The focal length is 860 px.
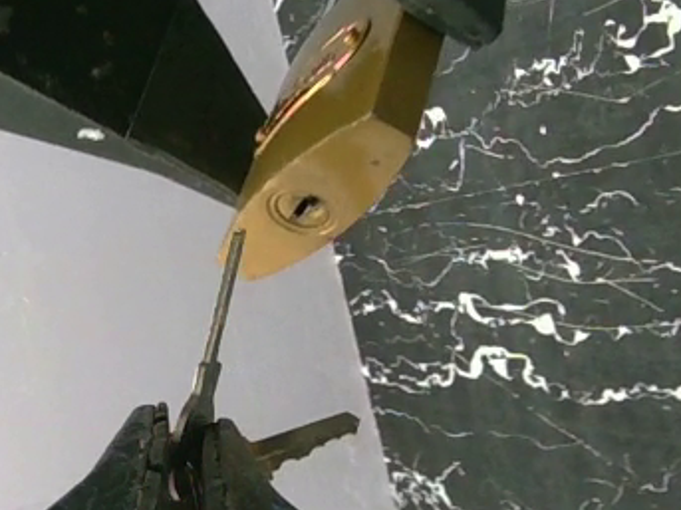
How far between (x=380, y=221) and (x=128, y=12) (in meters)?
0.529

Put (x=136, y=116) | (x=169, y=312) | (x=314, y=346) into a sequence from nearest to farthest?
(x=136, y=116), (x=169, y=312), (x=314, y=346)

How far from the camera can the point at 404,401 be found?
29.10 inches

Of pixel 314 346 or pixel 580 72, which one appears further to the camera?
pixel 314 346

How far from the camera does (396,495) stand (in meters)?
0.794

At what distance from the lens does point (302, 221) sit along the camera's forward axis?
0.154 meters

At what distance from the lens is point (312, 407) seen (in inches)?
30.47

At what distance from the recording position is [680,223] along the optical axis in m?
0.462

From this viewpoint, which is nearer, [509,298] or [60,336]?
[509,298]

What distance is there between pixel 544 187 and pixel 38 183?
388mm

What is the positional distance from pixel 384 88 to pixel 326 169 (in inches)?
0.64

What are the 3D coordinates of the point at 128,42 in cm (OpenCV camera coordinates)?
(-4.5, -4.5, 17.9)

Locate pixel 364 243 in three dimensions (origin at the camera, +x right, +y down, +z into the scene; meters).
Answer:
(0.018, -0.009, 0.735)

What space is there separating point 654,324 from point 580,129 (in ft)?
0.370

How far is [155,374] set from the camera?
0.710m

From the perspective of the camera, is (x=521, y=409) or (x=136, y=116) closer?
(x=136, y=116)

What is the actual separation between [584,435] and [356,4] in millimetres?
454

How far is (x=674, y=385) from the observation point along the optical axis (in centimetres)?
48.8

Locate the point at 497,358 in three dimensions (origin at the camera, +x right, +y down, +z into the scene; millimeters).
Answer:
(106, 72, 615)

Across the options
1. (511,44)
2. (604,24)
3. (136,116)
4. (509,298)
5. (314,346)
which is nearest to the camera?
(136,116)

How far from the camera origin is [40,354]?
2.186 ft

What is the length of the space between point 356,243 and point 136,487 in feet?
2.138

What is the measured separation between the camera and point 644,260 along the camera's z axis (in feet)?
1.596
